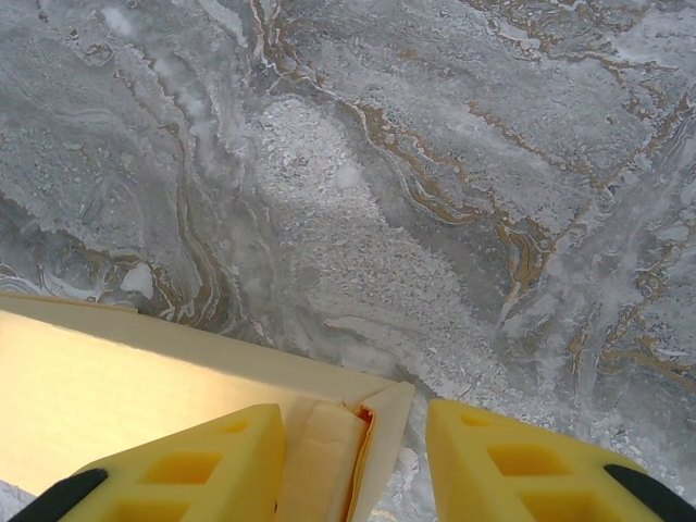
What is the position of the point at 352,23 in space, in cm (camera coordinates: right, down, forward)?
(0.2, -13.3, 23.6)

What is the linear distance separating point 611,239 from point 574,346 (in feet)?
0.162

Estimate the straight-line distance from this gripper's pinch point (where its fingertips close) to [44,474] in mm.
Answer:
89

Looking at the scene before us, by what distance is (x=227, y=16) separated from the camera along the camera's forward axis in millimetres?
257

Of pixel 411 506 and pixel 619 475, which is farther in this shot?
pixel 411 506

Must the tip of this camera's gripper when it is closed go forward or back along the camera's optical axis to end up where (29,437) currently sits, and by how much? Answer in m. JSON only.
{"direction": "forward", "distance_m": 0.023}

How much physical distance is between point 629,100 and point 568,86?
2.7cm

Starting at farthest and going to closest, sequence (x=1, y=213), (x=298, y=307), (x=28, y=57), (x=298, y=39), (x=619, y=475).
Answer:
(x=28, y=57) > (x=1, y=213) > (x=298, y=39) > (x=298, y=307) > (x=619, y=475)

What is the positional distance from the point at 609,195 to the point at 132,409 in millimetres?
200

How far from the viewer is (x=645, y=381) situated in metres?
0.169

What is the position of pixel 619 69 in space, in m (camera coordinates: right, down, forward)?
(0.127, -0.090, 0.198)

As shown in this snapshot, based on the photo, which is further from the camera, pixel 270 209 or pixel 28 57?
pixel 28 57

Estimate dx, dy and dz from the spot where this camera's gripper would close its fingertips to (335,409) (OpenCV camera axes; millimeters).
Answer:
(-4, -2, 1)

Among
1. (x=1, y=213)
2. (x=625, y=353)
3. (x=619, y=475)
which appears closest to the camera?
(x=619, y=475)

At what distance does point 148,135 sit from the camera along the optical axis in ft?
0.827

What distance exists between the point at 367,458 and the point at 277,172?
16.6cm

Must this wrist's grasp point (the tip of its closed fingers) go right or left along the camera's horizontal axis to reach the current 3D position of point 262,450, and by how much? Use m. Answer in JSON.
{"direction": "left", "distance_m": 0.017}

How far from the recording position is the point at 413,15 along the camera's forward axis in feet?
0.749

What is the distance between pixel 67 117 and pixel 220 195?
12.9cm

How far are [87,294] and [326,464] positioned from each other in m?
0.206

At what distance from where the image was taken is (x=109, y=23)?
27.9 cm

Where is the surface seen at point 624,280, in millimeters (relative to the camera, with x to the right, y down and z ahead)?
(117, 8, 178)

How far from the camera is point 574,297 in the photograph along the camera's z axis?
18.2 cm

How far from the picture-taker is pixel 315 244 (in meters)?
0.213

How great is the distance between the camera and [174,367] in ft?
0.354

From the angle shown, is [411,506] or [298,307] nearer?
[411,506]

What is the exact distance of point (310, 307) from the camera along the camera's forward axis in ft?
0.679
